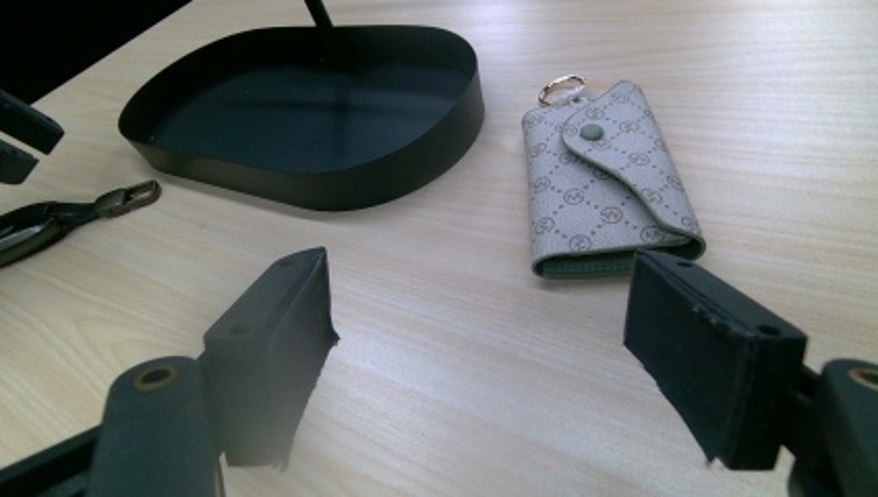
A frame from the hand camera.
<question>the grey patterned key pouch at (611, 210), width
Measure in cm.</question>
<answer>About 6.0 centimetres, judging by the image.</answer>
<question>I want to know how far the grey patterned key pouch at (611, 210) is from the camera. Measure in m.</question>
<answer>0.183 metres.</answer>
